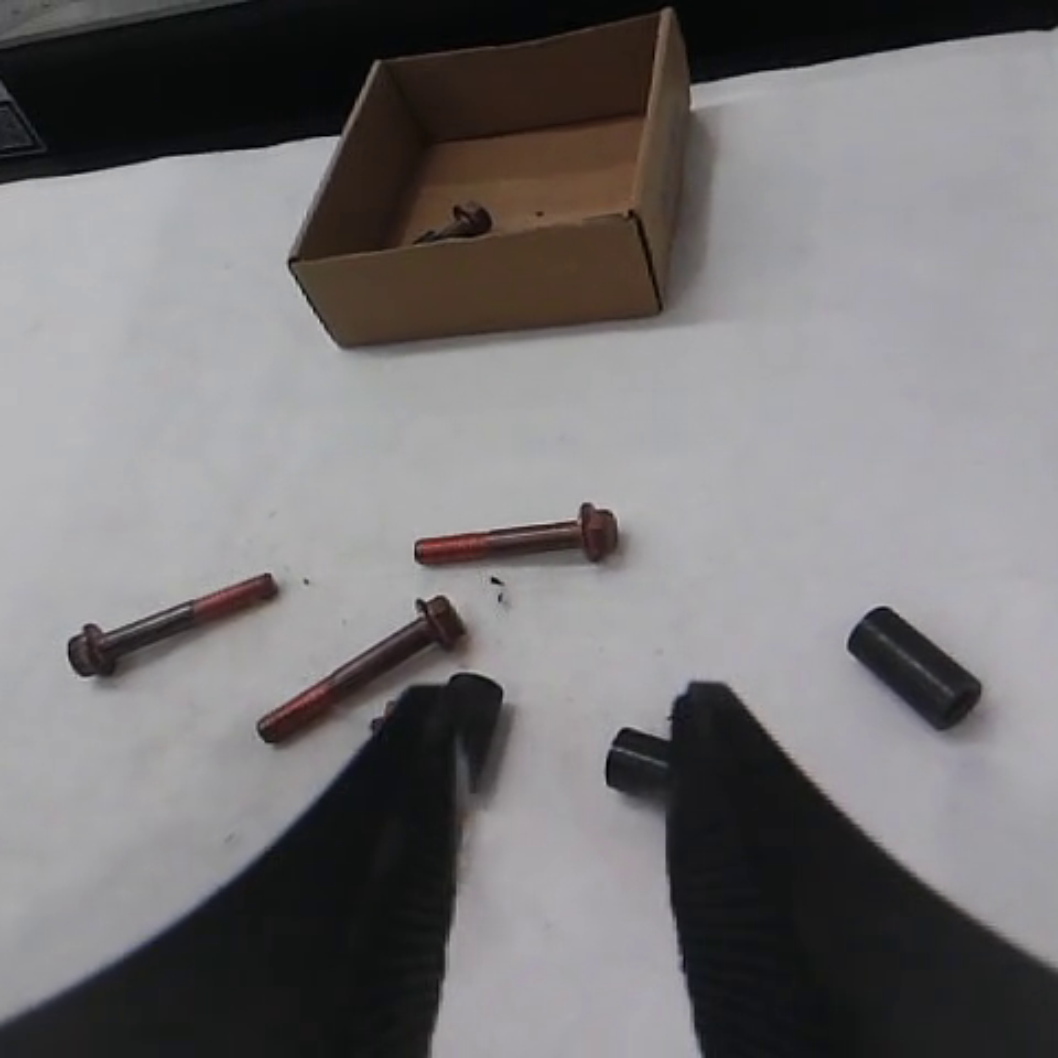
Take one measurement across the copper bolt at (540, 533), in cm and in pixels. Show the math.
Actual size ≈ 6.3 cm
Endpoints: (443, 536), (617, 531)
Size in pixels = √((617 - 443)² + (536 - 531)²) = 174 px
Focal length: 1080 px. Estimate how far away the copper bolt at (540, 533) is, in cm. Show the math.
Depth = focal length · actual size / size in pixels = 1080 · 6.3 / 174 = 39.1 cm
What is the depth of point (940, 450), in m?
0.363
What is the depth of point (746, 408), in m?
0.397
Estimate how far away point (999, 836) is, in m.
0.279
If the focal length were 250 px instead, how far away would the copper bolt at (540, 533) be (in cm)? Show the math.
Depth = focal length · actual size / size in pixels = 250 · 6.3 / 174 = 9.1 cm
